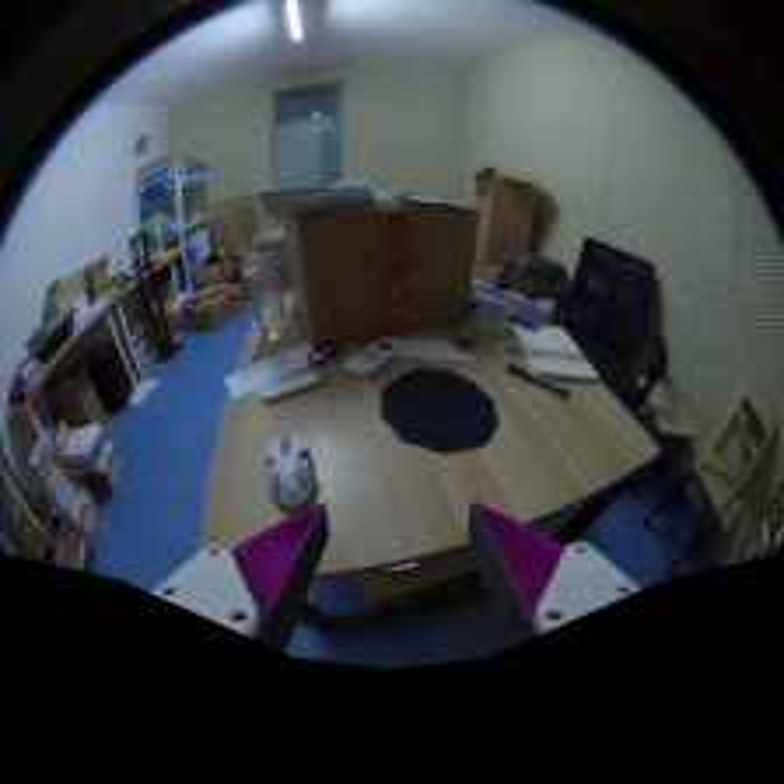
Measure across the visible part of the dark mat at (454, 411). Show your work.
True span ≈ 19.7 cm
Edge pixels: (383, 411), (495, 411)
Span in pixels = 495 - 383 = 112 px
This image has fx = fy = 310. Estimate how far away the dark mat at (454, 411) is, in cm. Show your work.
Distance = focal length · true span / span in pixels = 310 · 19.7 / 112 = 54.5 cm
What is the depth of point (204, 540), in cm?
31.5
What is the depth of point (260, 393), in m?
0.54
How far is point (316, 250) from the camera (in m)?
0.55
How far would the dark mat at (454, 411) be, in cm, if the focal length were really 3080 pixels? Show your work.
Distance = focal length · true span / span in pixels = 3080 · 19.7 / 112 = 541.8 cm
